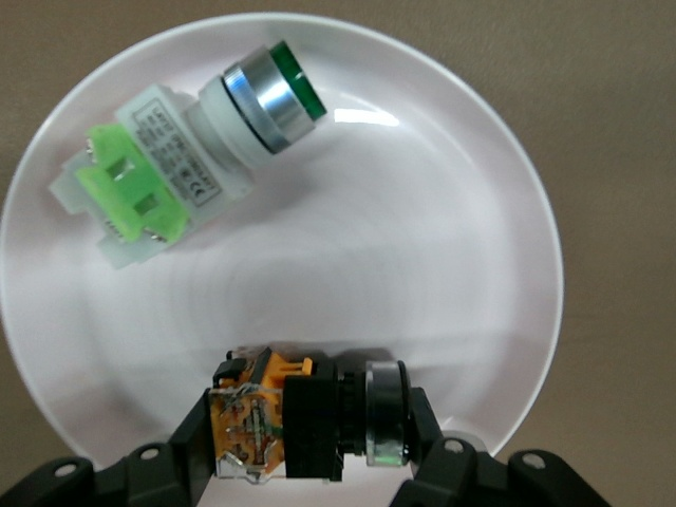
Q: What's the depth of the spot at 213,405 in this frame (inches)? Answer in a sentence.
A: Measured from the camera, the spot at 213,405 is 5.3 inches away.
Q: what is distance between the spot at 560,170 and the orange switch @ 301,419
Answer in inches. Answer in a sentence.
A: The spot at 560,170 and the orange switch @ 301,419 are 4.8 inches apart.
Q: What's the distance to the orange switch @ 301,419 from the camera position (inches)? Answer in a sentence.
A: From where the picture was taken, the orange switch @ 301,419 is about 5.0 inches away.
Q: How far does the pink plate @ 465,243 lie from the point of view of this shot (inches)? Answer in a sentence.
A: Along the camera's viewing axis, the pink plate @ 465,243 is 5.7 inches out.
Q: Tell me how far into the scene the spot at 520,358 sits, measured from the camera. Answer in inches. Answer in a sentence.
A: In camera coordinates, the spot at 520,358 has a depth of 5.8 inches.
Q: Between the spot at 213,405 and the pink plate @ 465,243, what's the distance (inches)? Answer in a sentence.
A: The straight-line distance between the spot at 213,405 and the pink plate @ 465,243 is 4.0 inches.
